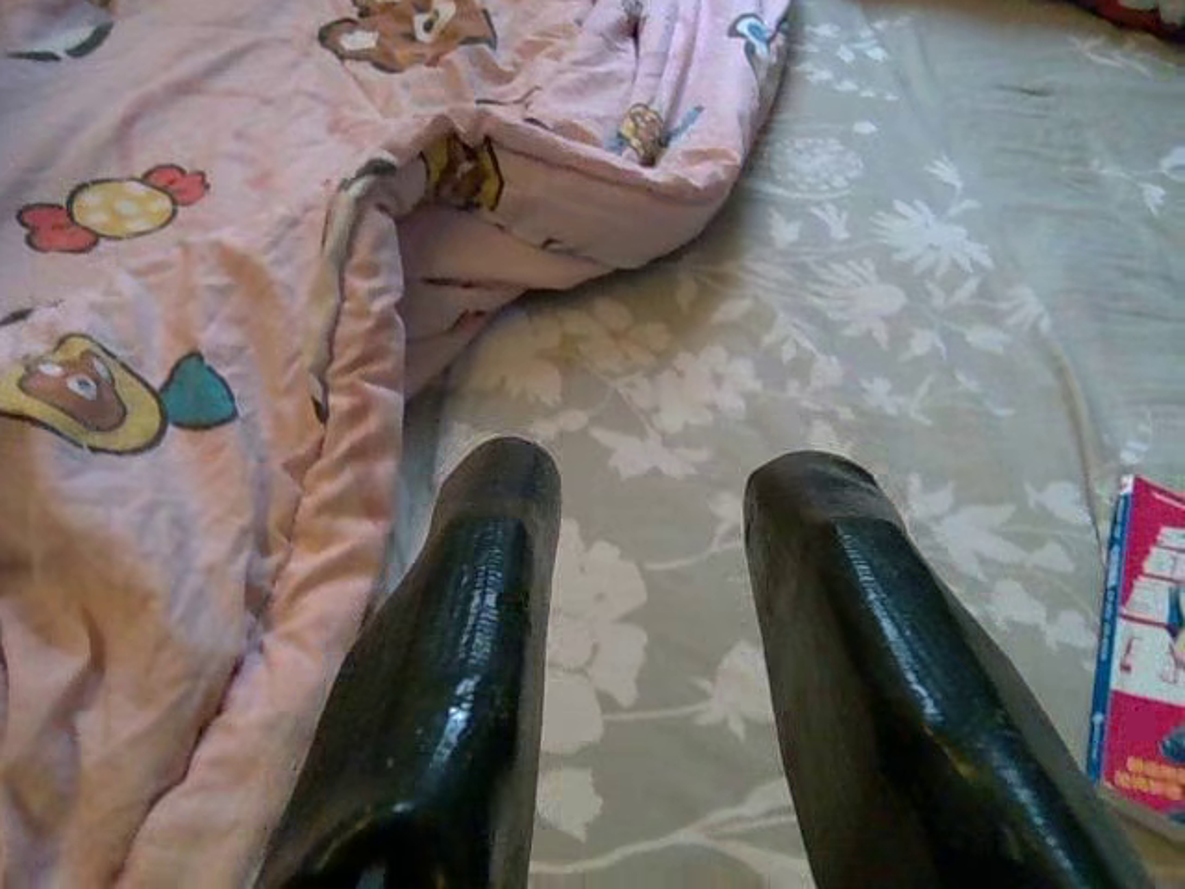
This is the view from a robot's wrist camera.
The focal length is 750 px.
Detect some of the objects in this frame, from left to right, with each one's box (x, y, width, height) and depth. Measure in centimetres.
pink cartoon blanket: [0, 0, 789, 887], 35.7 cm
pink book: [1087, 476, 98, 367], 30.1 cm

